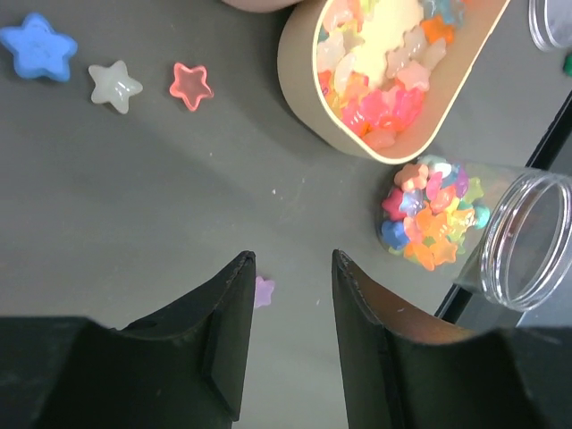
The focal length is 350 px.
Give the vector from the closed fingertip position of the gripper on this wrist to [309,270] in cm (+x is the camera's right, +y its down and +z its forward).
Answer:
(1.2, 1.9, 9.4)

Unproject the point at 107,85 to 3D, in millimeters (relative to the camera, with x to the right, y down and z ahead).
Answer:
(-81, -57, 152)

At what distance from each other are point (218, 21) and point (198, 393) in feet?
0.552

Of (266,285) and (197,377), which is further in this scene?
(266,285)

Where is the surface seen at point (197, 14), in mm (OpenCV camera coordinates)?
(-45, -96, 165)

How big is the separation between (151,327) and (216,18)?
156 millimetres

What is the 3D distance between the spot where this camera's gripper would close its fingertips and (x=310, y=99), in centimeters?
7.8

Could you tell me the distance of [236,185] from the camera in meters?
0.199

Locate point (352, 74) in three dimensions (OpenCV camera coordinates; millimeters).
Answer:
(36, -81, 200)

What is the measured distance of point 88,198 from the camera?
6.39 inches

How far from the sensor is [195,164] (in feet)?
0.603

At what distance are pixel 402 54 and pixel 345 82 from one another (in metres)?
0.059

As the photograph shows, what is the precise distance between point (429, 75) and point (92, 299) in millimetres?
236

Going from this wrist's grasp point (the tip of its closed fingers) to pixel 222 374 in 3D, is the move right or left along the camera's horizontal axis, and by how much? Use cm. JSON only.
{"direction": "left", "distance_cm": 1.7}

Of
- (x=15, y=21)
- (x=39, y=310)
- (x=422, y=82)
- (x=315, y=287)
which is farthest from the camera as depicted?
(x=315, y=287)

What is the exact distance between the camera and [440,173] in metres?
0.247

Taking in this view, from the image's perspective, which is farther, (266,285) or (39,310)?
(266,285)

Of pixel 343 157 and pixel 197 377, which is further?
pixel 343 157

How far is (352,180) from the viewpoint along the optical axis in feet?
0.792

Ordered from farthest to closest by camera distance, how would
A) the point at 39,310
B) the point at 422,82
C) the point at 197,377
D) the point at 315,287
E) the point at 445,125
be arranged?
the point at 445,125 → the point at 315,287 → the point at 422,82 → the point at 39,310 → the point at 197,377

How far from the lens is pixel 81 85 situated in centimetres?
15.0

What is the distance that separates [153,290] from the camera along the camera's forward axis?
0.623 ft

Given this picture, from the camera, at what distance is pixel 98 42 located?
0.149m

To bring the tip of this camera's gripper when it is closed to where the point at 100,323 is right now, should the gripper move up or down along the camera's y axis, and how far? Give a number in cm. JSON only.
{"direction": "down", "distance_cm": 3.7}

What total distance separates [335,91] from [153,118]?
0.097 metres

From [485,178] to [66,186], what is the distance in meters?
0.231

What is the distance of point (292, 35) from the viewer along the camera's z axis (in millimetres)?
168
